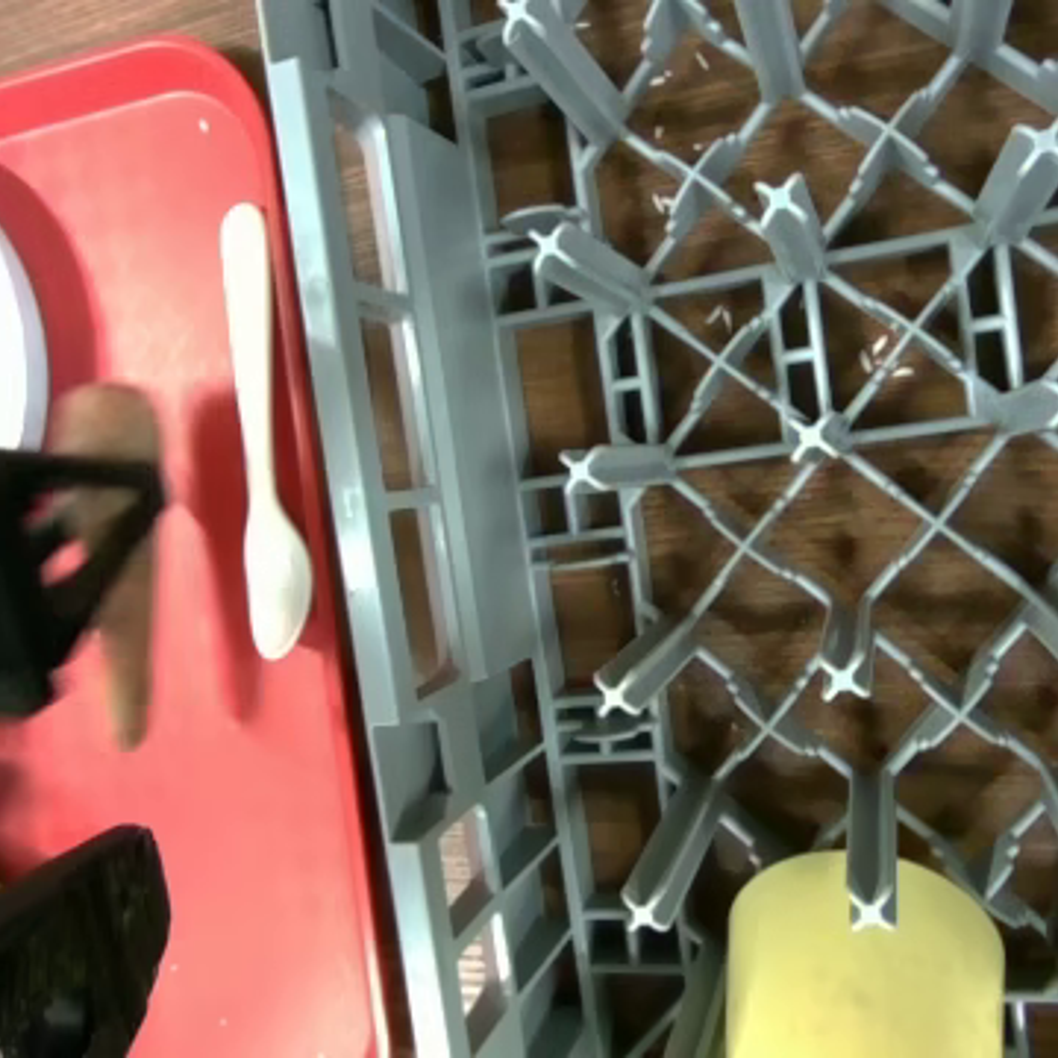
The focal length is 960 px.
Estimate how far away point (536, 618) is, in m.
0.307
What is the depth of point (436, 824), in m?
0.241
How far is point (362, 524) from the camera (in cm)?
23.0
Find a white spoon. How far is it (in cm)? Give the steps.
Location: (280, 586)
Edges: (245, 203), (286, 651)
Apparent span = sqrt((286 - 245)**2 + (651 - 203)**2) = 450 px
Actual span ~ 15.8 cm
Depth = focal length * actual span / apparent span = 960 * 15.8 / 450 = 33.7 cm
